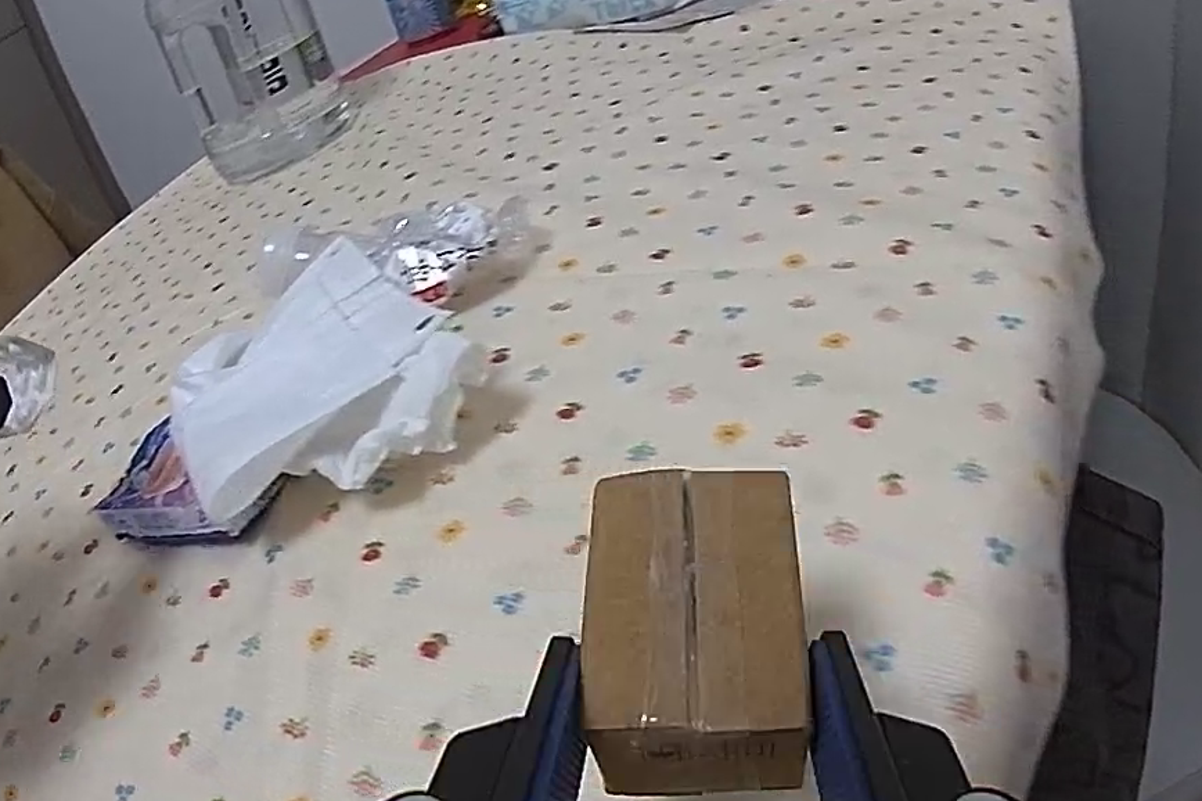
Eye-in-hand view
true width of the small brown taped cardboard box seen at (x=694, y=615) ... 3.1 centimetres
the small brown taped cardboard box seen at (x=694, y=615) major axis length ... 4.8 centimetres
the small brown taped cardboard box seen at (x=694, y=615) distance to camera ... 11.6 centimetres
